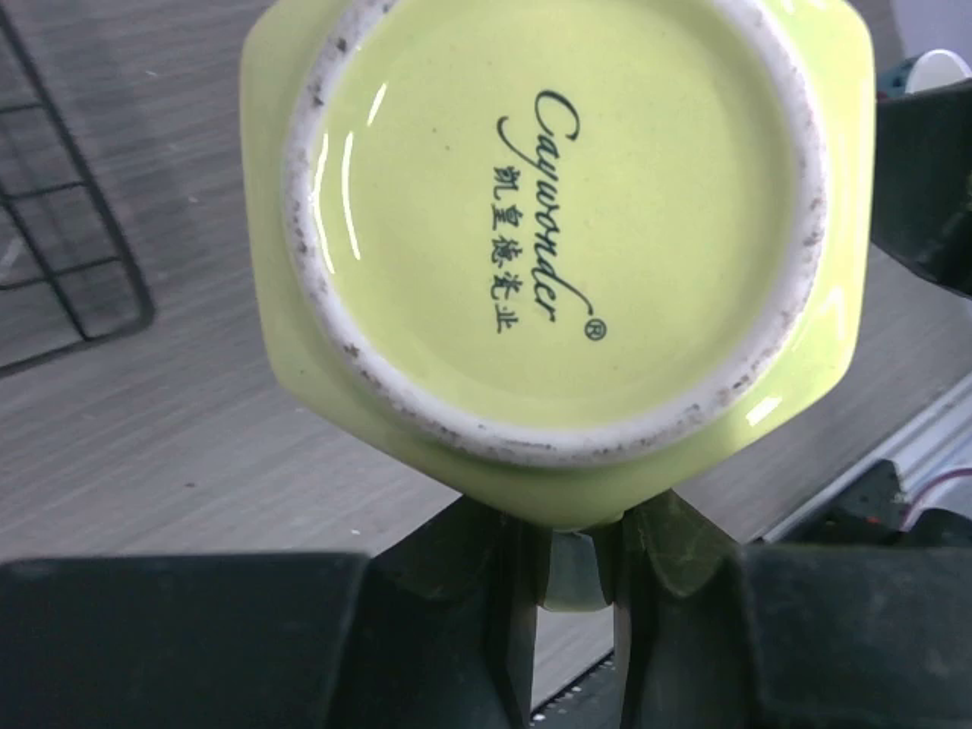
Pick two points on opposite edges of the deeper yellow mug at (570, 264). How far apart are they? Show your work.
Actual size: about 7.6 cm
Edges: (254, 264), (863, 264)
Size in the image = 863 - 254 = 609 px
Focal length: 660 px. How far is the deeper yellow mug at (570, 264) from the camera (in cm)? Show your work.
Depth = focal length * actual size / size in the image = 660 * 7.6 / 609 = 8.2 cm
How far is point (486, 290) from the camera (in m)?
0.078
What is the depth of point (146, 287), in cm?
32.8
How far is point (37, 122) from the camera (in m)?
0.304
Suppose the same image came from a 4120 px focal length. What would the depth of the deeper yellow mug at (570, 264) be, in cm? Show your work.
Depth = focal length * actual size / size in the image = 4120 * 7.6 / 609 = 51.4 cm
